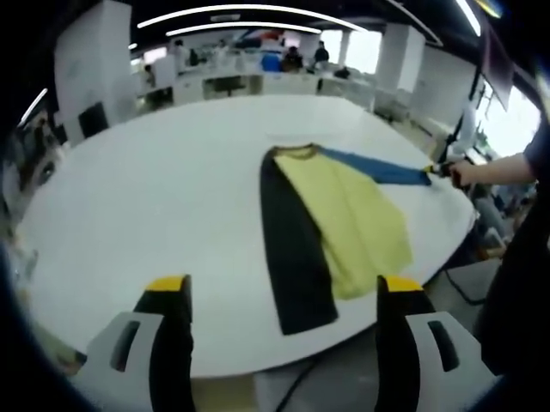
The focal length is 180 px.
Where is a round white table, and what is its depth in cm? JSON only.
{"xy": [155, 180], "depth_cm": 40.4}
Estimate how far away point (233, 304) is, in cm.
23.6
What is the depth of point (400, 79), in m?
2.814
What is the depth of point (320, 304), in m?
0.245
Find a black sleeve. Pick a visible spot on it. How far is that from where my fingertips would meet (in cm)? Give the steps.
Where the fingertips would meet: at (278, 270), depth ≈ 12.4 cm
Black sleeve: at (292, 249), depth ≈ 30.7 cm
Ahead = object depth − fingertip depth = 30.7 − 12.4 = 18.3 cm
Right of the fingertips ≈ 2.0 cm
Down from the fingertips ≈ 3.4 cm
Straight-line distance = √(ahead² + right² + down²) = √(18.3² + 2.0² + 3.4²) = 18.7 cm
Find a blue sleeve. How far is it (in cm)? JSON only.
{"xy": [378, 169], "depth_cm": 51.8}
